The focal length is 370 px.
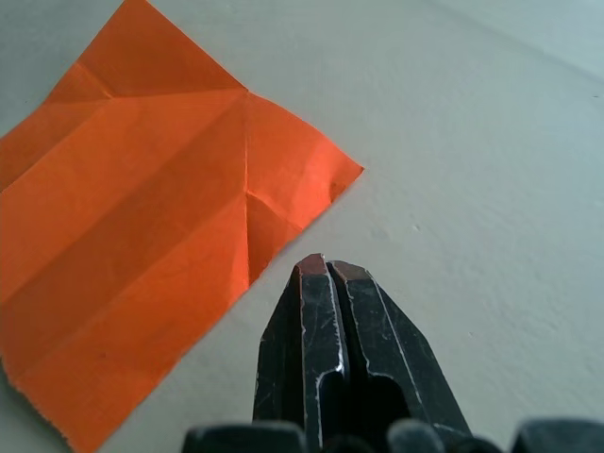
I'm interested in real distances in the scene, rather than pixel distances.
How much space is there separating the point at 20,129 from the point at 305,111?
0.14 m

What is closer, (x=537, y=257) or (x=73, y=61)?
(x=537, y=257)

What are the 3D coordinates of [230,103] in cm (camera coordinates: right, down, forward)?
(-3.4, -5.8, 17.8)

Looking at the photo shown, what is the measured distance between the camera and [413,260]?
0.14 meters

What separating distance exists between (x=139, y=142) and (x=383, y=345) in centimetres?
15.4

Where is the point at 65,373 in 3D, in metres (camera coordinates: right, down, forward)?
(-0.083, 0.052, 0.129)

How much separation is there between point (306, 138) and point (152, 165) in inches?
2.77

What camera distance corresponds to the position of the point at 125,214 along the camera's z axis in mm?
156

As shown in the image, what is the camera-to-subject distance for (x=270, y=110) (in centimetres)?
17.4

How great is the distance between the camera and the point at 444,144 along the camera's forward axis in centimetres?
16.6

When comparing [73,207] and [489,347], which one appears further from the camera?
[73,207]

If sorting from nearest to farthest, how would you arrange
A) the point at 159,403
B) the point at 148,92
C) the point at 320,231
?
the point at 159,403 < the point at 320,231 < the point at 148,92

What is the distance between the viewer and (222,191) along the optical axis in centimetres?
15.6

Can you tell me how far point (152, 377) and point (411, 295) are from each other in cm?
9.8

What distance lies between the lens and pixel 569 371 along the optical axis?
0.409 feet

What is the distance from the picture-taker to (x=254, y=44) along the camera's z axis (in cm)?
19.2

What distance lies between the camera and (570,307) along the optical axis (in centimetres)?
13.4

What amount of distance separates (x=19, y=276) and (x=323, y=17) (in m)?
0.19

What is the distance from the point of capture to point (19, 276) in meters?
0.14

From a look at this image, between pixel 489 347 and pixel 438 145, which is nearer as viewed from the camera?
pixel 489 347

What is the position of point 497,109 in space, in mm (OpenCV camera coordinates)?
(93, -54, 174)

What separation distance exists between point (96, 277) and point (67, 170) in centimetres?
5.7

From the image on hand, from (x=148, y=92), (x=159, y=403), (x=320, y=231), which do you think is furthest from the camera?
(x=148, y=92)
